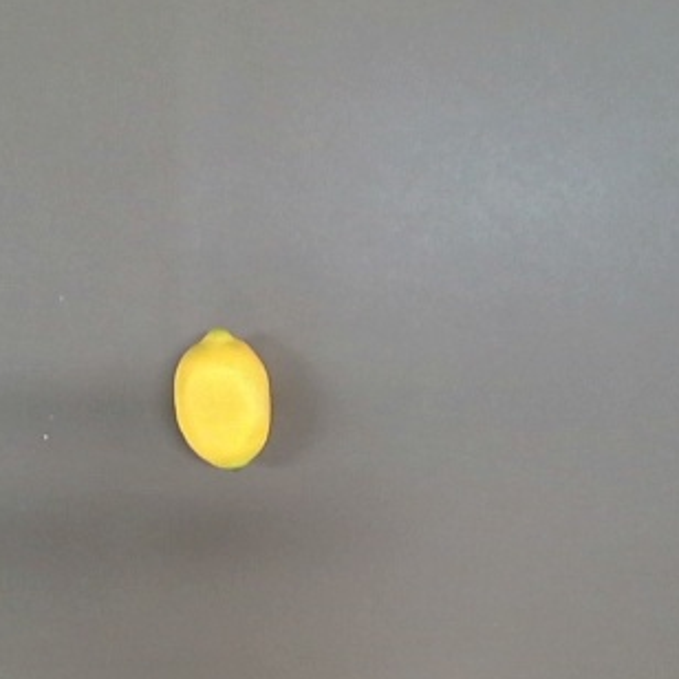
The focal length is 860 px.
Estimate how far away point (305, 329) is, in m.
0.580
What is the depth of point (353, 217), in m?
0.566
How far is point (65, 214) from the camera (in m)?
0.569
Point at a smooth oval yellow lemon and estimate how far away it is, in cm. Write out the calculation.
Location: (219, 380)
Endpoints: (222, 329), (222, 466)
Apparent size = 466 - 329 = 137 px
True size ~ 8.8 cm
Depth = focal length * true size / apparent size = 860 * 8.8 / 137 = 55.2 cm
